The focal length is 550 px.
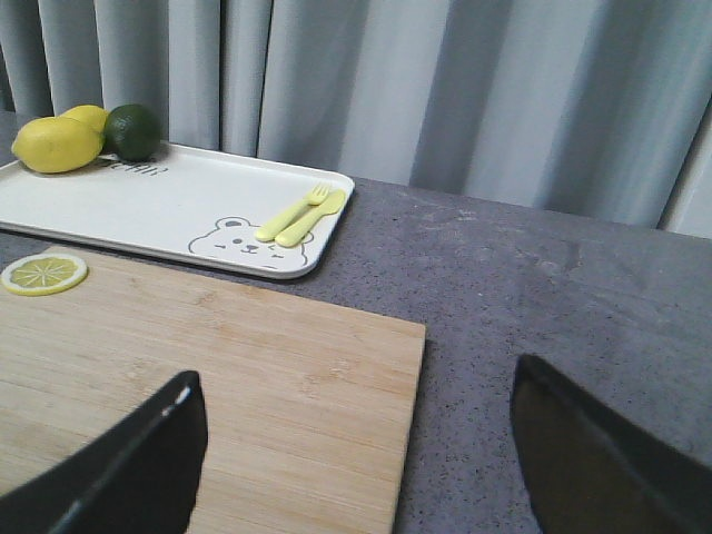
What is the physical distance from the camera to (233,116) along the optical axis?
759 mm

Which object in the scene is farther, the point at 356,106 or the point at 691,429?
the point at 356,106

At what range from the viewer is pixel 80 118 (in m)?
0.649

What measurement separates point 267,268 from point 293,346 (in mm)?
118

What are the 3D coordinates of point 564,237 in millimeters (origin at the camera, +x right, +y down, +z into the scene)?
(250, -20, 650)

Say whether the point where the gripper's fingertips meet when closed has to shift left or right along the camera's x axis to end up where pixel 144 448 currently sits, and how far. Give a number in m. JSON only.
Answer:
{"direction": "left", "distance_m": 0.036}

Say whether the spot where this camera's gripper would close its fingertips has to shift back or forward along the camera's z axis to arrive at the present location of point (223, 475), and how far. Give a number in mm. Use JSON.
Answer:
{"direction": "forward", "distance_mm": 173}

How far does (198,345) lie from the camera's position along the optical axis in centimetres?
37.9

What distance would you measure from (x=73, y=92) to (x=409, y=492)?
76.9cm

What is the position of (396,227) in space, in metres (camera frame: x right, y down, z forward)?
(0.050, -0.030, 0.625)

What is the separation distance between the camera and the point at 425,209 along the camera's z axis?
0.679 metres

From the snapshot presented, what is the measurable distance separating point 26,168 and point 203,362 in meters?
0.419

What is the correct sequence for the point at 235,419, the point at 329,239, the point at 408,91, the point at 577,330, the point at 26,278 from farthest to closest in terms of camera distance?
the point at 408,91 → the point at 329,239 → the point at 577,330 → the point at 26,278 → the point at 235,419

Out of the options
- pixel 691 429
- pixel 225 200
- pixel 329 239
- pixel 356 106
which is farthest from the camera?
pixel 356 106

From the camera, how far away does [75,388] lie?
331mm

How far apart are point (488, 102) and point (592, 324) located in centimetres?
35.4

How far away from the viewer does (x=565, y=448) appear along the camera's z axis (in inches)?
3.59

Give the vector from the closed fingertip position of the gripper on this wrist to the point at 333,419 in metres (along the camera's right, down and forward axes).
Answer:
(-0.015, 0.068, 0.215)

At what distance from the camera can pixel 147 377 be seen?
13.66 inches

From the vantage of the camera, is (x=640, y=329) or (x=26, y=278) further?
(x=640, y=329)

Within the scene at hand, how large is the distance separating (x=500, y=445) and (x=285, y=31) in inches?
21.77

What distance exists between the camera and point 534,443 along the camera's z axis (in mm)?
104

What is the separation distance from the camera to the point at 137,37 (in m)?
0.758

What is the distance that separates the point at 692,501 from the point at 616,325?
0.472 meters

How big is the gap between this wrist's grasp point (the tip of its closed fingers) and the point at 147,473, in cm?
4.6

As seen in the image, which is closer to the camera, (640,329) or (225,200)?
(640,329)

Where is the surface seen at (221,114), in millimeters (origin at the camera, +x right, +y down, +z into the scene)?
(-184, -198, 775)
